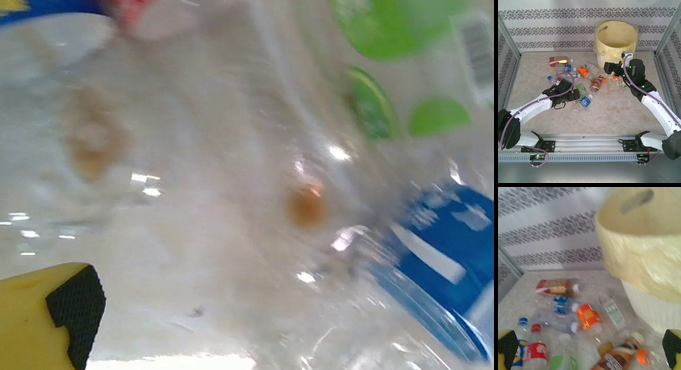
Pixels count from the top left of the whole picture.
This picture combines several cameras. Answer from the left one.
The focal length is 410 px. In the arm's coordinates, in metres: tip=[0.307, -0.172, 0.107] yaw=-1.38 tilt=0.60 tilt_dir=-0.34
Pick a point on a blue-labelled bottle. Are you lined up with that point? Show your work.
Blue-labelled bottle: at (462, 270)
Where the gripper would land if lowered straight down: (233, 226)
Offset right in the image: about 0.073 m
Offset up in the image: about -0.011 m
Image right, in the arm's axes = (cos(yaw), sin(yaw)) = (cos(-1.38), sin(-1.38)) = (0.190, -0.982)
Image up, in the arm's axes = (-sin(yaw), cos(yaw)) = (0.982, 0.190)
Move = offset right * image right + offset up * image up = 0.073 * (0.190, -0.982) + (-0.011) * (0.982, 0.190) = (0.003, -0.074) m
New position = tip + move = (0.307, -0.172) + (0.003, -0.074) = (0.310, -0.246) m
Distance to move = sqrt(0.003^2 + (-0.074)^2) = 0.074 m
Lined up (within 0.02 m)? 0.074 >= 0.02, so no
